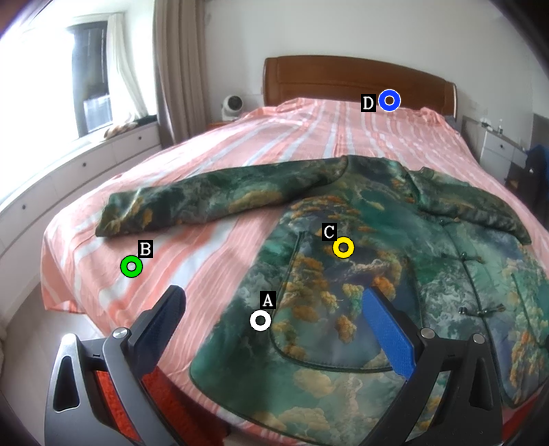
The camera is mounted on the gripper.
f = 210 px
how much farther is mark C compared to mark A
~64 millimeters.

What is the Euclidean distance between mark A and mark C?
~120 millimeters.

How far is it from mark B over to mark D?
~1963 millimeters.

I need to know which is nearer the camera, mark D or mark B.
Mark B.

